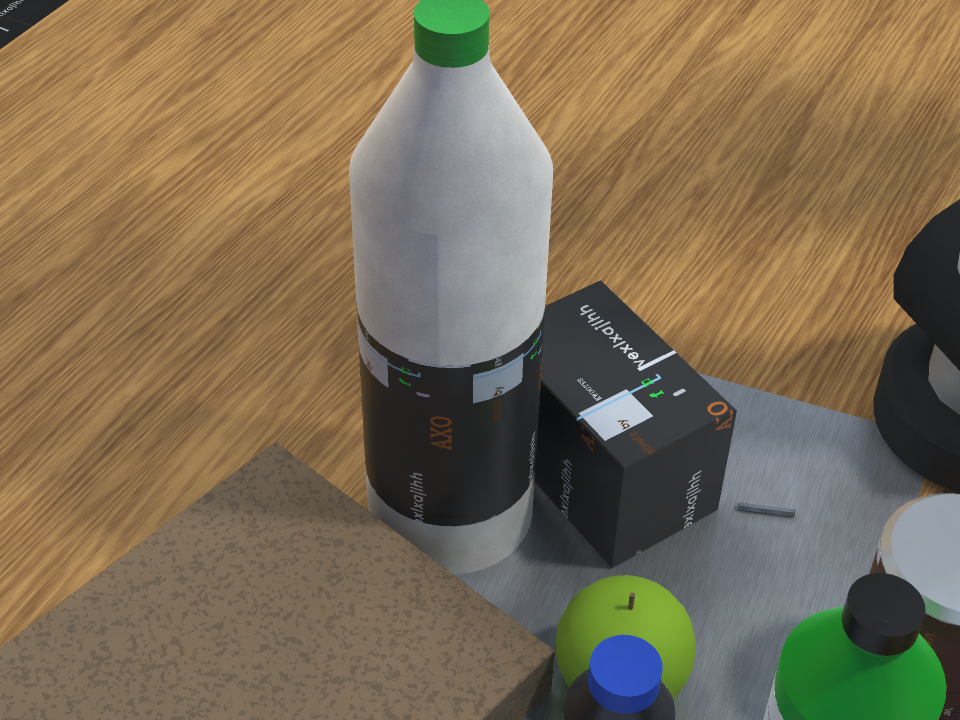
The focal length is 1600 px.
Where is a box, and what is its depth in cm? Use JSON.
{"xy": [625, 427], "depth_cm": 79.0}
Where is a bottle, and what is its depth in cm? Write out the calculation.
Location: (451, 296)
Opposite edges: (355, 287), (545, 287)
Span in the image = 545 − 355 = 190 px
True span ≈ 8.5 cm
Depth = focal length × true span / span in the image = 1600 × 8.5 / 190 = 71.6 cm
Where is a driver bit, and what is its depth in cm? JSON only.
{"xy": [766, 509], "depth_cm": 85.4}
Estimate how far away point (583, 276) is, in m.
0.985
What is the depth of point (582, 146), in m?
1.075
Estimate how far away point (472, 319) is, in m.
0.695
